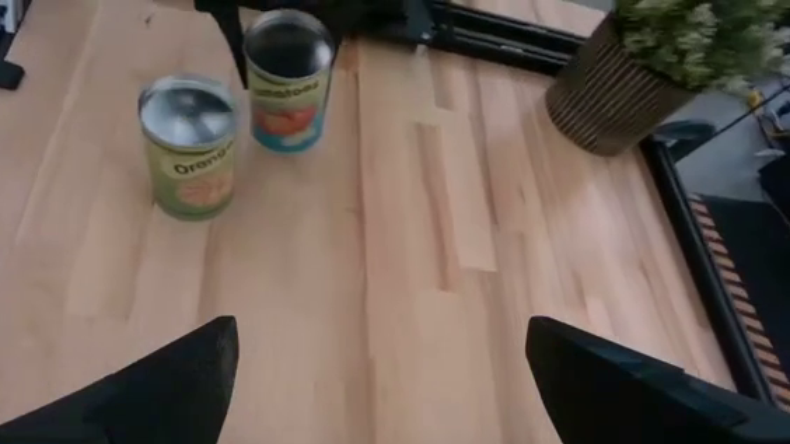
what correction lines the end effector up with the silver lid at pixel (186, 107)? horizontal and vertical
Move the gripper 12.1 centimeters left and 4.2 centimeters up.
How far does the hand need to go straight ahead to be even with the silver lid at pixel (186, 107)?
Estimated 23.0 centimeters.
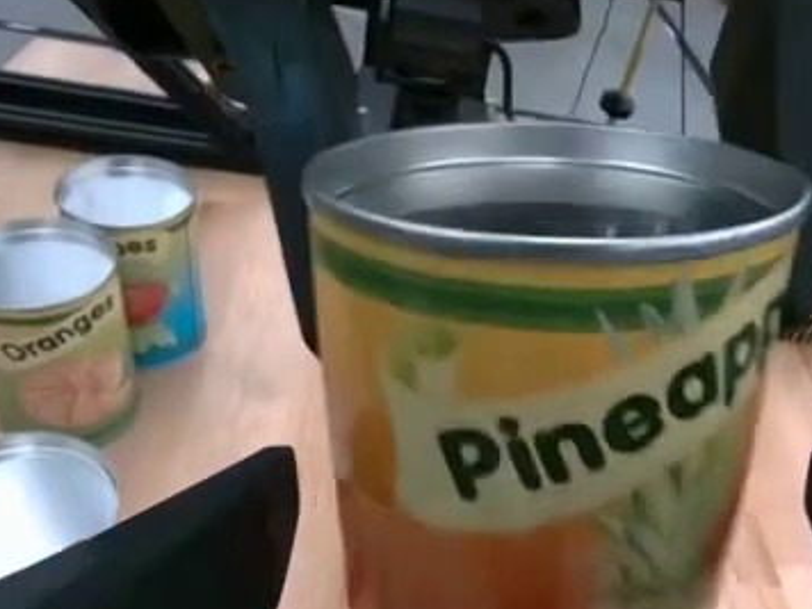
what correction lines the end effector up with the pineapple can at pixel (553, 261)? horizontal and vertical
Move the gripper 0.5 centimeters left and 3.7 centimeters up.
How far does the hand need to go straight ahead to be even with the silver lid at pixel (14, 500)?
Estimated 11.5 centimeters.
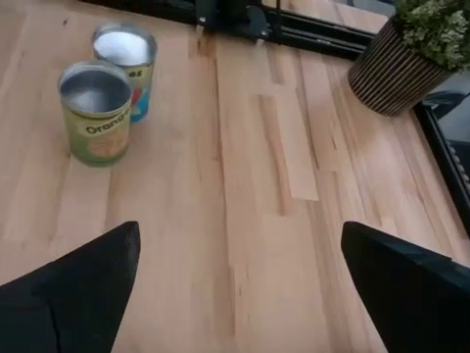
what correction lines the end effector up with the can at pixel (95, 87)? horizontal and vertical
Move the gripper 12.4 centimeters left and 3.1 centimeters up.
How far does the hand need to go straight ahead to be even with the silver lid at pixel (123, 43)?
Estimated 26.4 centimeters.
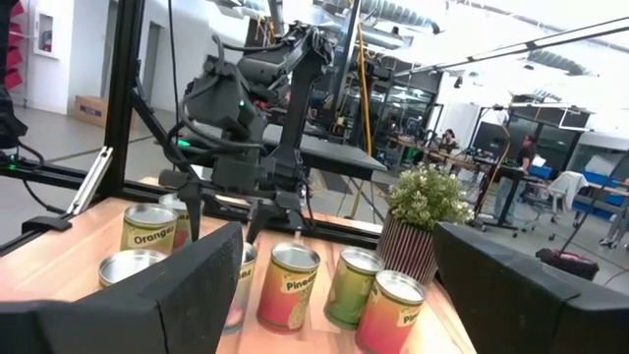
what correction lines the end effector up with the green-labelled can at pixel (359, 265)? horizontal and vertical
Move the gripper 5.3 centimeters right and 21.1 centimeters down.
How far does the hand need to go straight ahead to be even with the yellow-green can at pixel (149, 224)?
Estimated 26.6 centimeters.
